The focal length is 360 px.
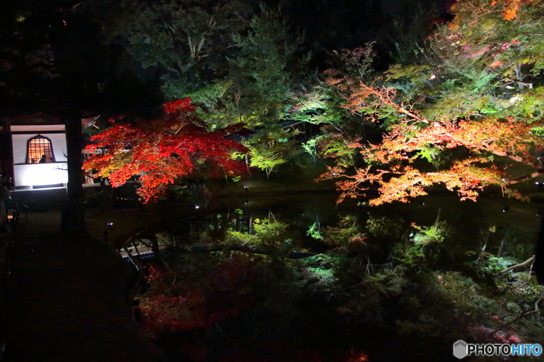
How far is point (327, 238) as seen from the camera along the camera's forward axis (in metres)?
10.4

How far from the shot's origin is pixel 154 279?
699cm

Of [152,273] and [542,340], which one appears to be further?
[152,273]

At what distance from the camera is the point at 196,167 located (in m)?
14.0

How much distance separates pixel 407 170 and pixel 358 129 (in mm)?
9434

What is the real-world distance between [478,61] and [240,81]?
1098cm

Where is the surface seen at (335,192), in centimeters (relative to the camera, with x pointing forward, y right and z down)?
(1785, 314, 55)

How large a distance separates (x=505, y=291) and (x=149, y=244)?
7891 millimetres

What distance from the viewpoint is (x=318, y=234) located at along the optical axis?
1084cm

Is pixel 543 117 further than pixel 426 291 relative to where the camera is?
Yes

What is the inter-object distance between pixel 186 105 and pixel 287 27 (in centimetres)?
1108

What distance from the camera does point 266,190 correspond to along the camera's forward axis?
58.5 ft

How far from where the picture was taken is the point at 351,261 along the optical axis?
8455mm

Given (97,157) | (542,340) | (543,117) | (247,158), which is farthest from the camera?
(247,158)

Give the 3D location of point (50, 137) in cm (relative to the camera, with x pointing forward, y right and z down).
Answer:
(1481, -911, -180)

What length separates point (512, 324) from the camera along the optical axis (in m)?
5.28

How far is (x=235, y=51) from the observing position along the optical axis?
845 inches

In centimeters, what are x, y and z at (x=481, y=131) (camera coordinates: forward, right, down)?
(788, 461, -108)

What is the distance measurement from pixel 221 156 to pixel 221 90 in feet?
18.3

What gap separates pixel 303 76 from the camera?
2033cm

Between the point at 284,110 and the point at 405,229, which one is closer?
the point at 405,229

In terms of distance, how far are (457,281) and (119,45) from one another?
8.36 meters

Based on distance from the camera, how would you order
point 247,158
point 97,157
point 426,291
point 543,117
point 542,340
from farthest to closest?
point 247,158 > point 97,157 > point 543,117 > point 426,291 > point 542,340
